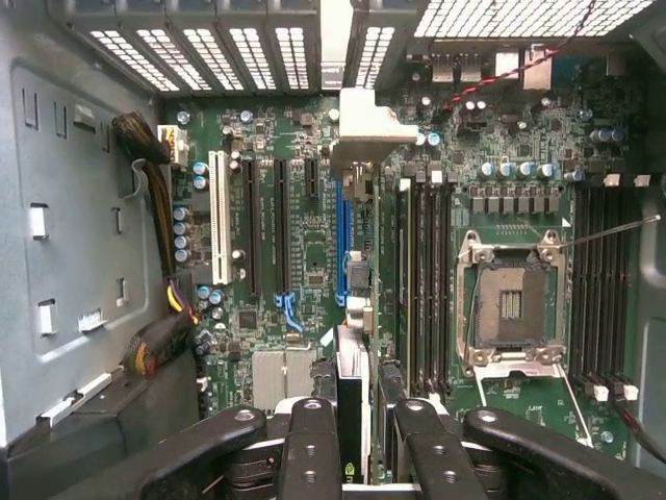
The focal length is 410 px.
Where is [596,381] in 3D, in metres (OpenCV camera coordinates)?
(0.181, 0.087, 0.278)

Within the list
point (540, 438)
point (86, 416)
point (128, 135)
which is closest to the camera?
point (540, 438)

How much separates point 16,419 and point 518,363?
27.7 cm

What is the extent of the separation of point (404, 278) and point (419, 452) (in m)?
0.197

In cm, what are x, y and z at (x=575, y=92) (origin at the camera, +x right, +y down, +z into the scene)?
(16.5, -11.0, 27.4)

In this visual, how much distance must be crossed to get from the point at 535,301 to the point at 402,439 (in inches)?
8.83

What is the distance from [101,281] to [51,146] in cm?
6.8

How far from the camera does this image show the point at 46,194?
16.3 cm

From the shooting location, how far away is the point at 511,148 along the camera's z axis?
276 millimetres

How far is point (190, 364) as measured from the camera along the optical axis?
0.257 meters

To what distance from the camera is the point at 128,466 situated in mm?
80

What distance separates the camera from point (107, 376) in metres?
0.199

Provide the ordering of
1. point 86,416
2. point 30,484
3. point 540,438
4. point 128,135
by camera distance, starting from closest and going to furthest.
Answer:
point 540,438
point 30,484
point 86,416
point 128,135

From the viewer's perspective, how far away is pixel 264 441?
0.097m

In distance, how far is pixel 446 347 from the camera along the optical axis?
283mm

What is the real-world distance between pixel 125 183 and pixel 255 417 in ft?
0.588

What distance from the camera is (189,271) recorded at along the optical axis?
0.278m

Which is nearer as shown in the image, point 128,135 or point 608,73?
point 128,135

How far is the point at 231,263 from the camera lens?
0.275 meters

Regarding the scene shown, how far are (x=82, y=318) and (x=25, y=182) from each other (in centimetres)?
6.6

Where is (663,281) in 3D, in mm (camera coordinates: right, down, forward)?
(220, 18, 269)

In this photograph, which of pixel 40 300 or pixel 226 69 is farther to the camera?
pixel 226 69
